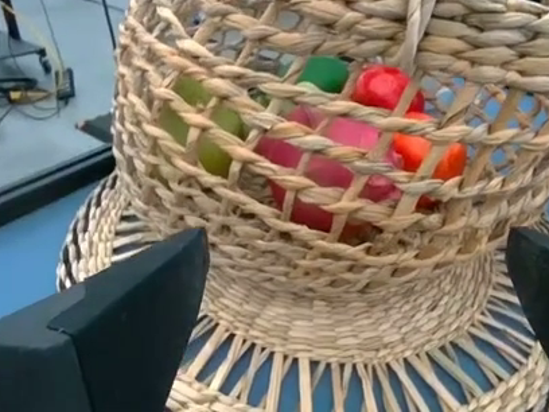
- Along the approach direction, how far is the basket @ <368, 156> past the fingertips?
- 7.6 cm
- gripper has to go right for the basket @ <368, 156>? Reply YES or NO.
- YES
